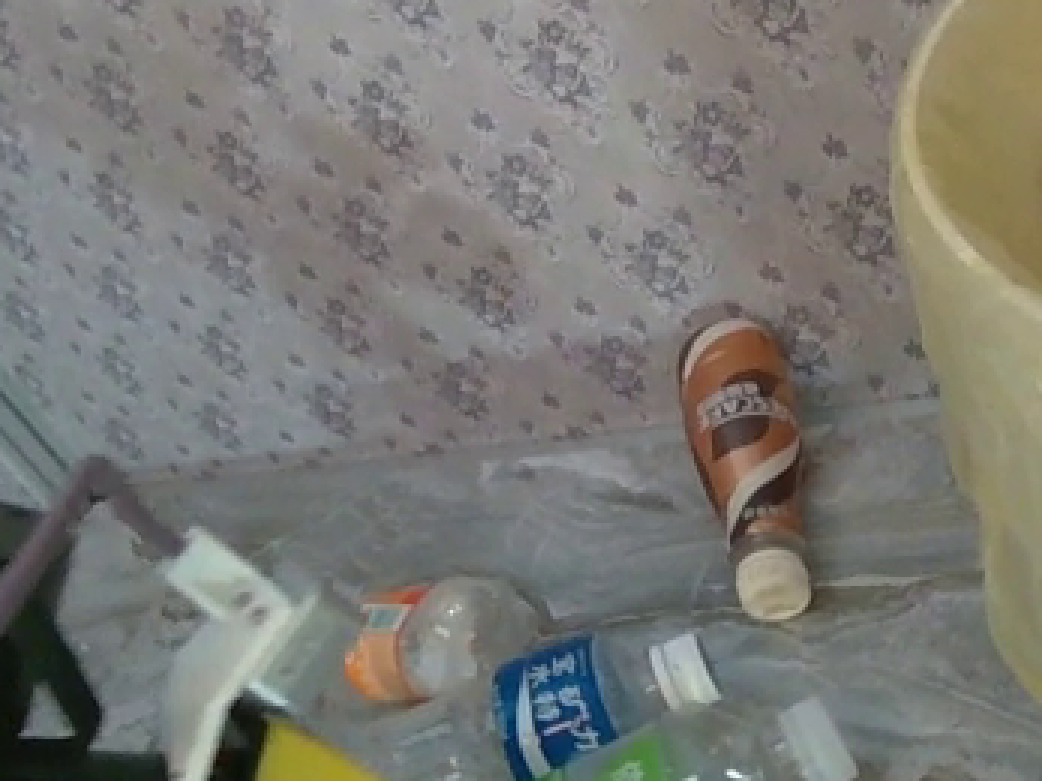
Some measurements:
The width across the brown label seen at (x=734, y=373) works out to 5 cm.
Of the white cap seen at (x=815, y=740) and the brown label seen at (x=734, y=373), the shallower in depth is the white cap.
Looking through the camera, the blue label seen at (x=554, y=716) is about 48 cm away.
